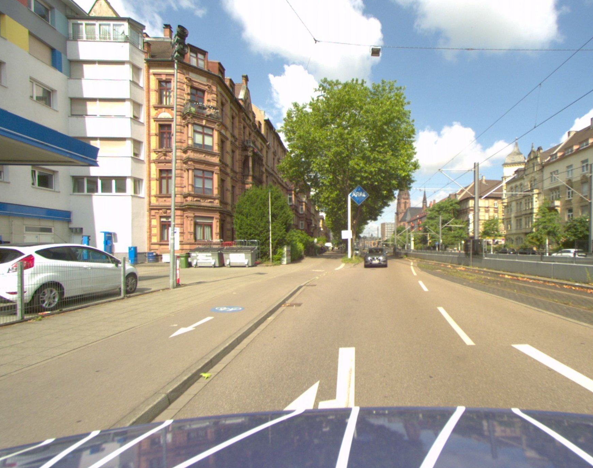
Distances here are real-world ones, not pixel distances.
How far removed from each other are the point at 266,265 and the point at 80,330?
17.4 meters

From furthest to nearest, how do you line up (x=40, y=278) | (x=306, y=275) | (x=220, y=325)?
(x=306, y=275), (x=40, y=278), (x=220, y=325)

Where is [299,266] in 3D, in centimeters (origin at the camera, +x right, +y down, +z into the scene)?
(50, 261, 2524)

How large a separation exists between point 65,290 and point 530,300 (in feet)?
37.7

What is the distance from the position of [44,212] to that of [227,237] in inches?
469

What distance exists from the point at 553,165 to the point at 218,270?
185ft

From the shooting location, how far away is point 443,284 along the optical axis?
38.1 feet

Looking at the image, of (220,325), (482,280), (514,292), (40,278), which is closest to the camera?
(220,325)

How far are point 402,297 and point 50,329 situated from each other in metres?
8.32

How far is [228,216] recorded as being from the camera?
101 ft

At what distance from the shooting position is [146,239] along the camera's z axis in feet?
87.7

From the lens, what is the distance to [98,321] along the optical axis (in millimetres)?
7108

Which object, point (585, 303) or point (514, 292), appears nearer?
point (585, 303)

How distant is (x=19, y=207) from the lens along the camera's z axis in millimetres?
22851

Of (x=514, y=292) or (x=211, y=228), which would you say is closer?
(x=514, y=292)

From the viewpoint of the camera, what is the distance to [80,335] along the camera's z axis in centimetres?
612

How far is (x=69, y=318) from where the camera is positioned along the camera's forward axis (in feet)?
24.1

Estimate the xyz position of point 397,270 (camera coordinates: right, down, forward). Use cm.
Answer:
(688, 240, 1971)

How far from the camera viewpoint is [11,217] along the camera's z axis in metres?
22.4

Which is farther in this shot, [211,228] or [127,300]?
[211,228]

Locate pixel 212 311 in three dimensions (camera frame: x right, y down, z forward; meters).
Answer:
(-1.94, 1.92, 8.06)

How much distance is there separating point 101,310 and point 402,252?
139ft

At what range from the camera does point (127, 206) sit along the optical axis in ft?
84.4
